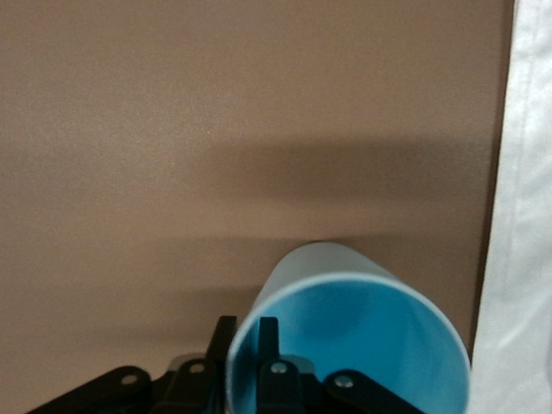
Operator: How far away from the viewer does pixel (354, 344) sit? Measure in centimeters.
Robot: 19.7
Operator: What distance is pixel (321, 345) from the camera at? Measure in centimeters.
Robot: 20.5
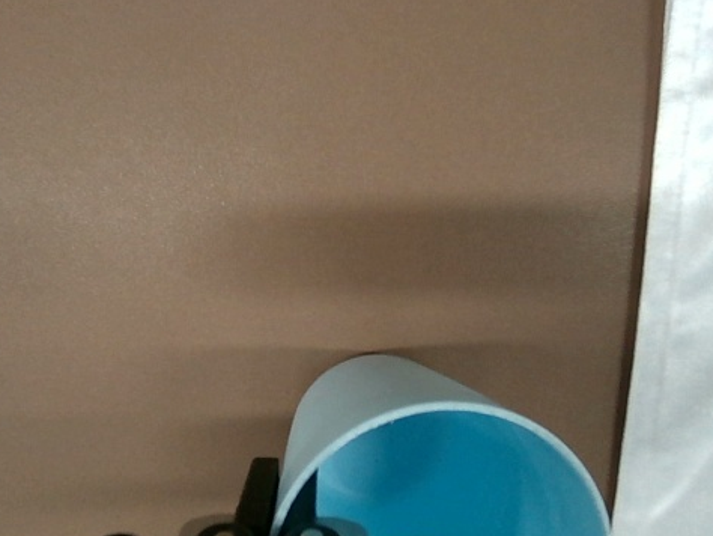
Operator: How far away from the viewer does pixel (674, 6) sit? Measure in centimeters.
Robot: 19.8
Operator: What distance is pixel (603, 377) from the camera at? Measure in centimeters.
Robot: 20.8
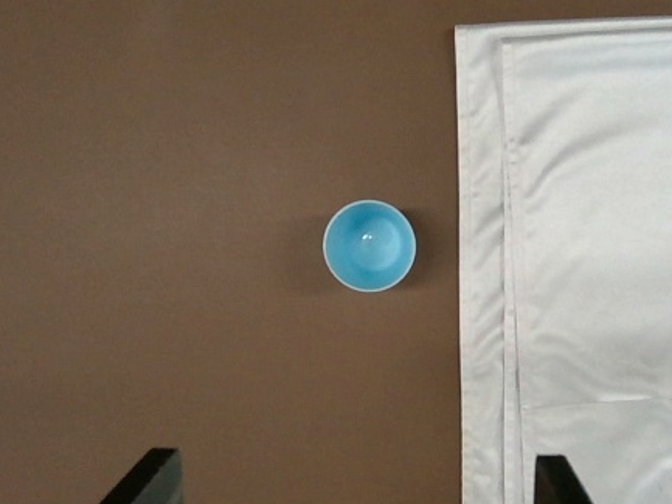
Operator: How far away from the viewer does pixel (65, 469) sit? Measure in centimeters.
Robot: 62.2
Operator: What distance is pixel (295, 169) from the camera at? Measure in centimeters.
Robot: 58.9
